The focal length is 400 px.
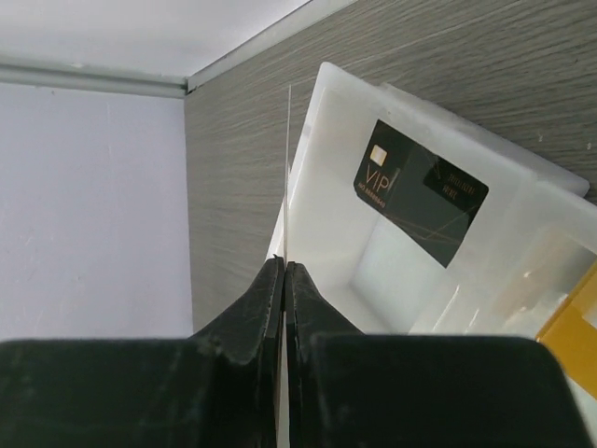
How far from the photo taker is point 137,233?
0.641 m

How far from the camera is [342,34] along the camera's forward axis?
293 mm

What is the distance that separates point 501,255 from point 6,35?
1.661 feet

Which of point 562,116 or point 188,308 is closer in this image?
point 562,116

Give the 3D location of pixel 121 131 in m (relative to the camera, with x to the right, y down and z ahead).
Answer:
(-0.270, -0.141, 0.608)

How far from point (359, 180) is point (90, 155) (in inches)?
19.71

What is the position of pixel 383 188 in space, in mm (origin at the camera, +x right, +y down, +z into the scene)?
(45, -19, 216)

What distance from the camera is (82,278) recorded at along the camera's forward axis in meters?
0.604

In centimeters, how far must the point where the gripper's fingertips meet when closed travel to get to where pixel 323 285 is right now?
14.9

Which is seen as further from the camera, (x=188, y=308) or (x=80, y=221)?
(x=188, y=308)

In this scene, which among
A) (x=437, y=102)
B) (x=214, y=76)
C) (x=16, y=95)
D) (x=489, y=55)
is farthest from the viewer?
(x=16, y=95)

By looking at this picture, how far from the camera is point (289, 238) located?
250 mm

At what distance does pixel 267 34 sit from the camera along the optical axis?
38.0cm

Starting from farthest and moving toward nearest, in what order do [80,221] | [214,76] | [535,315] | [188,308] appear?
[188,308]
[80,221]
[214,76]
[535,315]

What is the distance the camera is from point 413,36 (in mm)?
243

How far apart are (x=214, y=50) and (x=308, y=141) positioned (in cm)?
31.4

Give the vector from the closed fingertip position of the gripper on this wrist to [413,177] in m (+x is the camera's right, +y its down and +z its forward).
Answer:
(0.062, -0.040, 0.048)

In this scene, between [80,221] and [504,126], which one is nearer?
[504,126]

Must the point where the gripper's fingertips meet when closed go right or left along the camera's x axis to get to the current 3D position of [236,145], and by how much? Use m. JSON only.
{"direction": "left", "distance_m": 0.065}

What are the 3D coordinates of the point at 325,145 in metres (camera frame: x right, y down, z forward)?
(0.014, -0.043, 0.219)

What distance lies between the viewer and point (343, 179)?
0.790 ft

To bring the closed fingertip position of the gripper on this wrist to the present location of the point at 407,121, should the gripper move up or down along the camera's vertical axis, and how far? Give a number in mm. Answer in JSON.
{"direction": "up", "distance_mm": 57}

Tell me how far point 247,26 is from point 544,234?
14.01 inches

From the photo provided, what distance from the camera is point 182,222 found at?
2.219 ft

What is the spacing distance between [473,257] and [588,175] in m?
0.080

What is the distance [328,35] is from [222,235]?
28.4 centimetres

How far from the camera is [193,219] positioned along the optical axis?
0.598m
